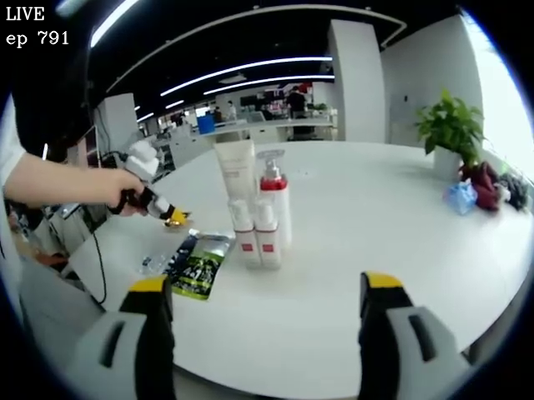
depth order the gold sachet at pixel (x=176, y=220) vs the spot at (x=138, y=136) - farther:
The spot at (x=138, y=136).
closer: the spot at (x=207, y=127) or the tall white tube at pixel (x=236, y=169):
The tall white tube at pixel (x=236, y=169).
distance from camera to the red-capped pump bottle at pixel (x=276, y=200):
24.0 cm.
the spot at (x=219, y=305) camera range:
20.8 cm.
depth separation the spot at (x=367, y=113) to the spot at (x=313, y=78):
229.5 cm.
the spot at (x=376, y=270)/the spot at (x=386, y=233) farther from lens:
The spot at (x=386, y=233).
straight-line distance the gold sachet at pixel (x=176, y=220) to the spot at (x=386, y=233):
43.2 cm.
